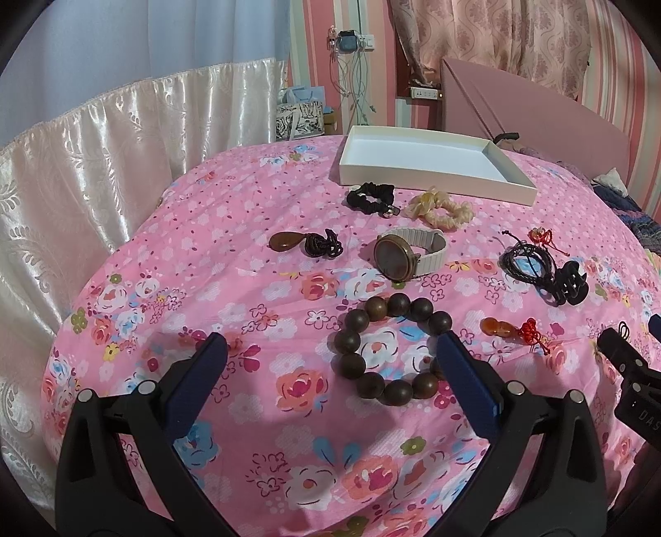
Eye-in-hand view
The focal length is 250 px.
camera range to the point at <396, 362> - 175 millimeters
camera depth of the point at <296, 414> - 151 millimeters
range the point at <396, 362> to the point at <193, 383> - 144 millimeters
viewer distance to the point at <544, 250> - 226 millimeters
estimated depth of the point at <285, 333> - 199 millimeters
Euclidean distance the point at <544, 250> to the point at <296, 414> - 312 millimeters
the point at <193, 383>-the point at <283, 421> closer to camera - the point at <193, 383>
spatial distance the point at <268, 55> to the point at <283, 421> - 888 millimeters
